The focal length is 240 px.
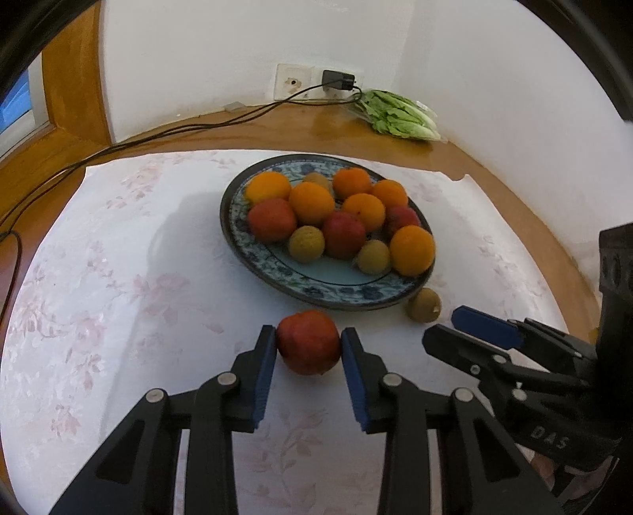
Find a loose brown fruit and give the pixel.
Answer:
[424,304]

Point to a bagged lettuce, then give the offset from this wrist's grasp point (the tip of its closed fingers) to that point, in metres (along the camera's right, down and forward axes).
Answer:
[400,116], offset (0.188, -0.344, 0.260)

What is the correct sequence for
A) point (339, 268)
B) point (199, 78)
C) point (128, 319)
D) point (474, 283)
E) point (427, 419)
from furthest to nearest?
point (199, 78) → point (474, 283) → point (339, 268) → point (128, 319) → point (427, 419)

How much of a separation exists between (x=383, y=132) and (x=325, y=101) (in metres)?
0.191

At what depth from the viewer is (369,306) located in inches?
5.39

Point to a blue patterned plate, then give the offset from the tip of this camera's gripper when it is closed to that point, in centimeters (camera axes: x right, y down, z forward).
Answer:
[317,291], offset (0.7, -2.2, 1.8)

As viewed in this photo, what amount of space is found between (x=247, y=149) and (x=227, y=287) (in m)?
0.216

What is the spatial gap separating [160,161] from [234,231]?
17.2 centimetres

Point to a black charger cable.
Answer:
[178, 128]

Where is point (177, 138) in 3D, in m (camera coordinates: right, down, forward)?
(-0.194, -0.200, 0.289)

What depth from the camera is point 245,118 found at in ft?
1.150

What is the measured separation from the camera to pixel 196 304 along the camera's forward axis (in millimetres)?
138

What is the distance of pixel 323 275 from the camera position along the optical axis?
0.532ft

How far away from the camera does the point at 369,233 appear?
18.0cm

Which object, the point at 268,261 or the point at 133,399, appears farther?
the point at 268,261

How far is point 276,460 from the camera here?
3.74 inches

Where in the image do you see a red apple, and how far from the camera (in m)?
(309,342), 0.107 m

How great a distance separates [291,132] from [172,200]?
0.228m

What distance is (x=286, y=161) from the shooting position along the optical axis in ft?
0.733

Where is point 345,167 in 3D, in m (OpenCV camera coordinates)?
(0.041, -0.109, 0.238)

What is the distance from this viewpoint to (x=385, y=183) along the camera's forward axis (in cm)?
19.2

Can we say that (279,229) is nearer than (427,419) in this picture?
No
